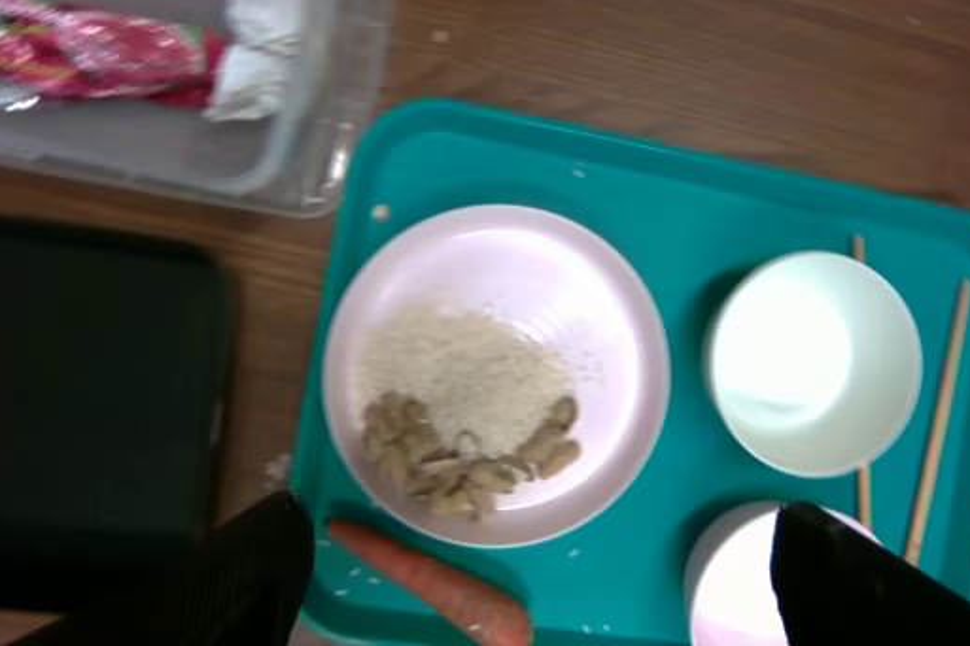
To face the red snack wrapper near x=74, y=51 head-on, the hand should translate 23.1 cm to the left and 5.4 cm up.
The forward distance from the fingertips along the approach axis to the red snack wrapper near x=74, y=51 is 25.2 cm.
